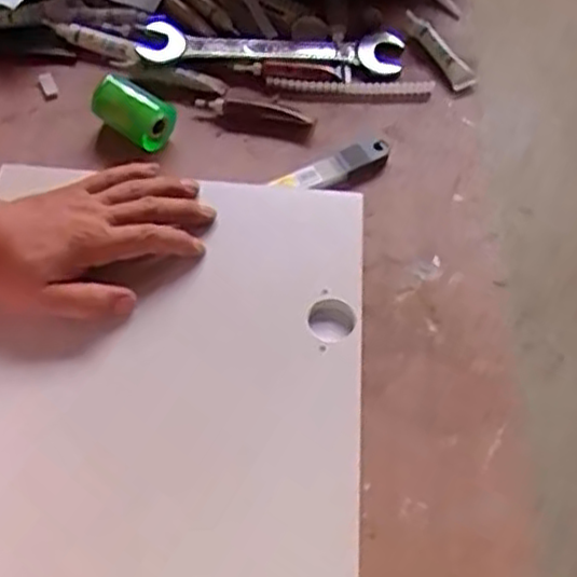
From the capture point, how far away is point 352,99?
0.742m

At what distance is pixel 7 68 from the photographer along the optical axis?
0.737 m

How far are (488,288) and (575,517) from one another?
0.810m

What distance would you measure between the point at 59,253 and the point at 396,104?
0.356 m

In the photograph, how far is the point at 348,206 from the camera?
61.5 centimetres

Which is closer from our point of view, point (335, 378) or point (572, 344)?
point (335, 378)

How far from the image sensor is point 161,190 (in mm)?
597

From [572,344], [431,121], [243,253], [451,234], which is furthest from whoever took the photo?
[572,344]

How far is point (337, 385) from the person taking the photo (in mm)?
540

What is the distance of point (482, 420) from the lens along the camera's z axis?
564 mm

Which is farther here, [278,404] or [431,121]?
[431,121]

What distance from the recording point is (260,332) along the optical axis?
568mm

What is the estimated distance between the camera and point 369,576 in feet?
1.695

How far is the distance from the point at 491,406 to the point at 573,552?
827 millimetres

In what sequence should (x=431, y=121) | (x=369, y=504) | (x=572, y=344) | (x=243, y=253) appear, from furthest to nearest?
(x=572, y=344), (x=431, y=121), (x=243, y=253), (x=369, y=504)

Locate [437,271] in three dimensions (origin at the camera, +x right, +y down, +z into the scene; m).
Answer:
(0.124, -0.014, 0.642)

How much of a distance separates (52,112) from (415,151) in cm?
33.8

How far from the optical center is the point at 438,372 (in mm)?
587

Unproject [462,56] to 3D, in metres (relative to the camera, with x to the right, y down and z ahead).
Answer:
(0.175, -0.234, 0.768)

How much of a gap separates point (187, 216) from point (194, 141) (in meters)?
0.159

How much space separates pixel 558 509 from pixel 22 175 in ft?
3.382

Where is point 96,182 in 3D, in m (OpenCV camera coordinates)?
(-0.148, -0.082, 0.602)

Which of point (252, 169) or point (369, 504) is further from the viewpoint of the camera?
point (252, 169)
